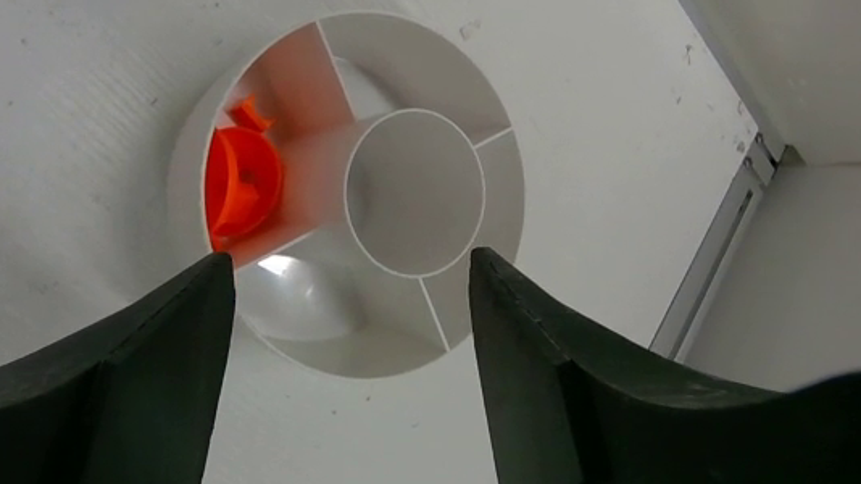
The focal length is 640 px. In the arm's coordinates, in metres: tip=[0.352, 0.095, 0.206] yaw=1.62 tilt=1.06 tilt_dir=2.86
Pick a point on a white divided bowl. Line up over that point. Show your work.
White divided bowl: pixel (394, 136)
Spot straight below the gripper: (177, 255)
Gap right in the image ≈ 0.062 m
Gap up in the image ≈ 0.048 m
Image right, in the arm's axes = (cos(yaw), sin(yaw)) = (cos(1.62), sin(1.62)) = (-0.049, 0.999)
Image up, in the arm's axes = (-sin(yaw), cos(yaw)) = (-0.999, -0.049)
Move = gap right × image right + gap up × image up = 0.062 × (-0.049, 0.999) + 0.048 × (-0.999, -0.049) = (-0.051, 0.060) m
New position = tip + move = (0.352, 0.095) + (-0.051, 0.060) = (0.301, 0.155) m
Distance to move = √((-0.051)² + 0.060²) = 0.079 m
Lined up already (within 0.02 m)? 0.079 ≥ 0.02, so no
